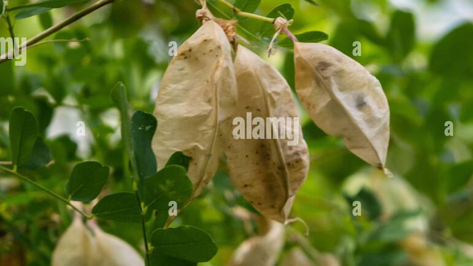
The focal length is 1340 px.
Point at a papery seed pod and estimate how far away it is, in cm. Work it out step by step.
Pixel: (273, 144)
Edges: (254, 54), (276, 219)
Span in pixels = √((276 - 254)² + (219 - 54)²) = 166 px
Actual span ≈ 5.6 cm
Distance from the camera = focal length × actual span / span in pixels = 1340 × 5.6 / 166 = 45.2 cm
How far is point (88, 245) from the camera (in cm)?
55.4
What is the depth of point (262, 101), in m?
0.449
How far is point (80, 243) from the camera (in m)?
0.553
